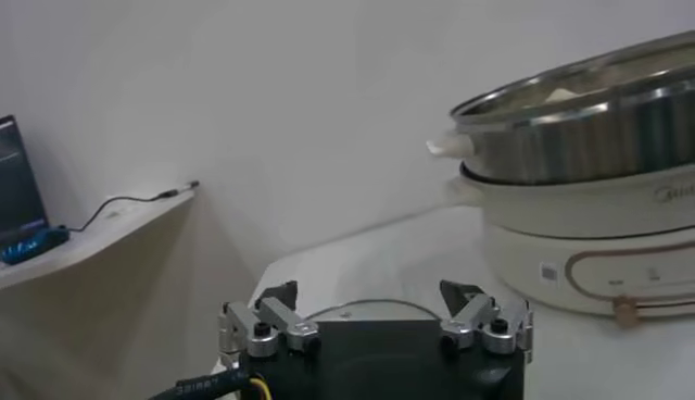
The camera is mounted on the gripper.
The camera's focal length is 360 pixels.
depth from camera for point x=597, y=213 0.294 m
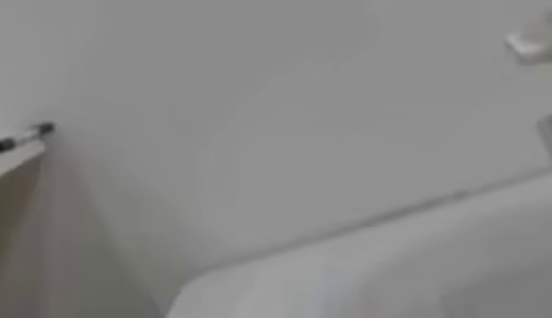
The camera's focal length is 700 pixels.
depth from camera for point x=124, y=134 0.775 m
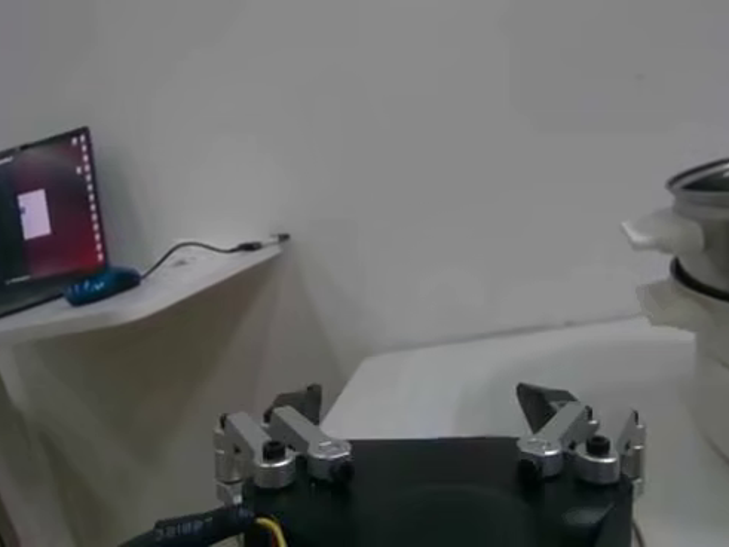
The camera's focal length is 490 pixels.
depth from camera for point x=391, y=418 0.571 m
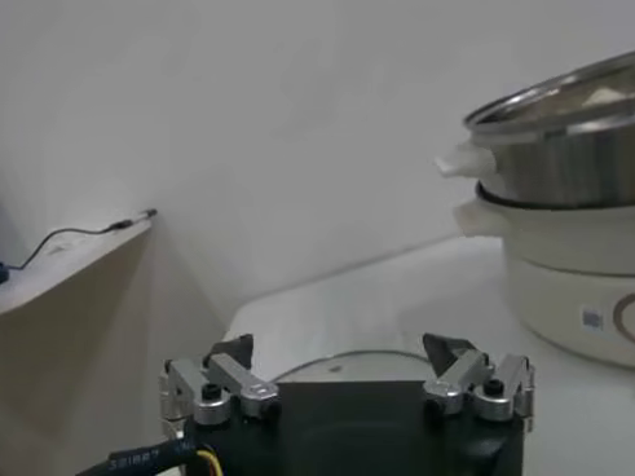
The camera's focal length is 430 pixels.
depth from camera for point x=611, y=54 0.646 m
